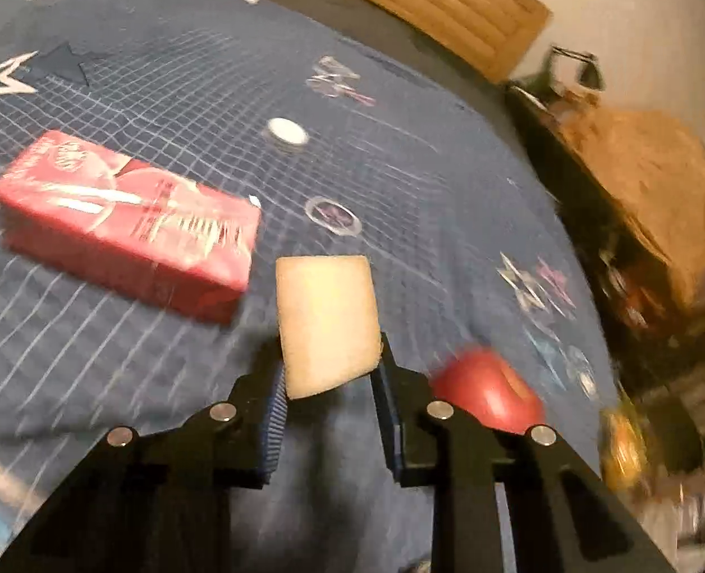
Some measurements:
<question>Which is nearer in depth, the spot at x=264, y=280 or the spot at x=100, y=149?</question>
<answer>the spot at x=100, y=149</answer>
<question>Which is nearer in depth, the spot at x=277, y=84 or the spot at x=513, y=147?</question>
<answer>the spot at x=277, y=84</answer>
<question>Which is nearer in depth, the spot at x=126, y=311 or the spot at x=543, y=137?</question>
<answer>the spot at x=126, y=311</answer>
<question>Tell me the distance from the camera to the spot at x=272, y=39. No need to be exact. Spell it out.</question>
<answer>forty centimetres</answer>
